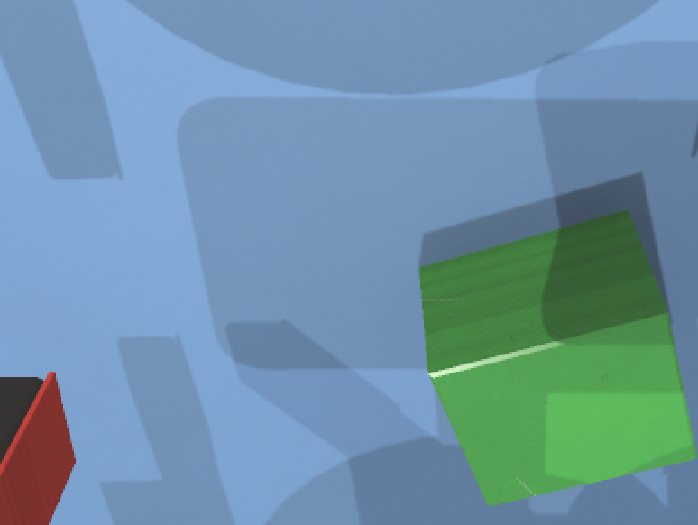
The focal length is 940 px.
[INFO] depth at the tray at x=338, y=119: 12 cm
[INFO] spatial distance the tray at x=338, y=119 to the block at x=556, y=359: 4 cm
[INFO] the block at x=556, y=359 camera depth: 12 cm
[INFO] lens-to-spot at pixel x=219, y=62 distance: 12 cm
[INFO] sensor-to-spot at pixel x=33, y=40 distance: 11 cm
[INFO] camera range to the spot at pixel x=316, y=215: 13 cm
